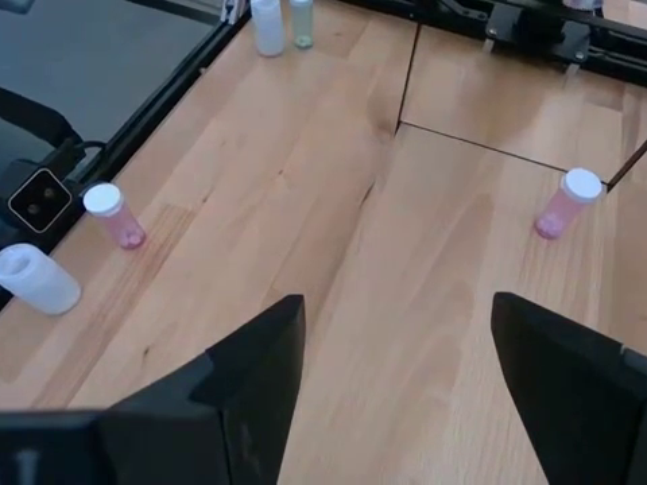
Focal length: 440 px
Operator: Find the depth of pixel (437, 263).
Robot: The camera is 33.3cm from pixel (437, 263).
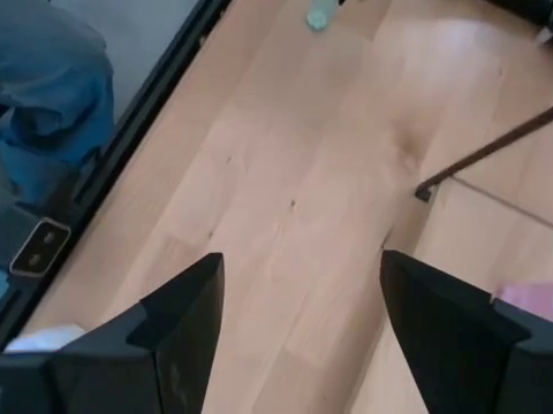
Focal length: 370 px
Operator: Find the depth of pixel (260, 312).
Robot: The camera is 31.1cm from pixel (260, 312).
